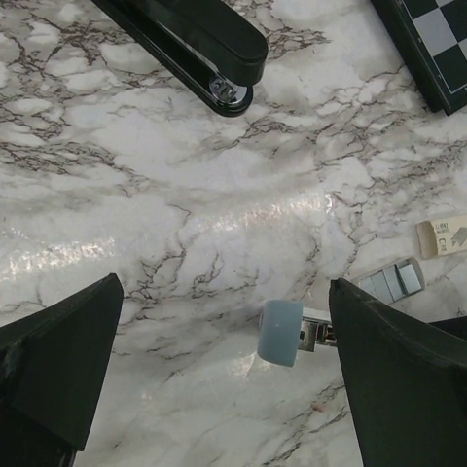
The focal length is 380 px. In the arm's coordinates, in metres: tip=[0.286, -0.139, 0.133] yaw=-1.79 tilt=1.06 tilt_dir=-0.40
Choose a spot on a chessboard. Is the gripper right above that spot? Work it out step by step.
Chessboard: at (461, 48)
Spot straight below the gripper: (178, 292)
Gap right in the image ≈ 0.242 m
Gap up in the image ≈ 0.216 m
Image right, in the arm's axes = (cos(yaw), sin(yaw)) = (cos(-1.79), sin(-1.79)) = (-0.217, -0.976)
Image up, in the arm's axes = (-sin(yaw), cos(yaw)) = (0.976, -0.217)
Move = gap right · image right + gap up · image up = 0.242 · (-0.217, -0.976) + 0.216 · (0.976, -0.217) = (0.158, -0.283) m
New position = tip + move = (0.286, -0.139) + (0.158, -0.283) = (0.444, -0.422) m
Length of the move = √(0.158² + (-0.283)²) = 0.324 m
Lined up (within 0.02 m)? 0.324 ≥ 0.02, so no
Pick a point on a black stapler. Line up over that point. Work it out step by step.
Black stapler: at (208, 46)
Spot straight below the gripper: (178, 292)
Gap right in the image ≈ 0.008 m
Gap up in the image ≈ 0.150 m
Image right, in the arm's axes = (cos(yaw), sin(yaw)) = (cos(-1.79), sin(-1.79)) = (-0.217, -0.976)
Image up, in the arm's axes = (-sin(yaw), cos(yaw)) = (0.976, -0.217)
Move = gap right · image right + gap up · image up = 0.008 · (-0.217, -0.976) + 0.150 · (0.976, -0.217) = (0.145, -0.040) m
New position = tip + move = (0.286, -0.139) + (0.145, -0.040) = (0.431, -0.179) m
Length of the move = √(0.145² + (-0.040)²) = 0.150 m
Lined up to begin with (within 0.02 m)? 0.150 ≥ 0.02, so no
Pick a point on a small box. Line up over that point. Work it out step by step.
Small box: at (456, 233)
Spot straight below the gripper: (178, 292)
Gap right in the image ≈ 0.228 m
Gap up in the image ≈ 0.049 m
Image right, in the arm's axes = (cos(yaw), sin(yaw)) = (cos(-1.79), sin(-1.79)) = (-0.217, -0.976)
Image up, in the arm's axes = (-sin(yaw), cos(yaw)) = (0.976, -0.217)
Move = gap right · image right + gap up · image up = 0.228 · (-0.217, -0.976) + 0.049 · (0.976, -0.217) = (-0.002, -0.233) m
New position = tip + move = (0.286, -0.139) + (-0.002, -0.233) = (0.284, -0.372) m
Length of the move = √((-0.002)² + (-0.233)²) = 0.233 m
Lined up to begin with (within 0.02 m)? 0.233 ≥ 0.02, so no
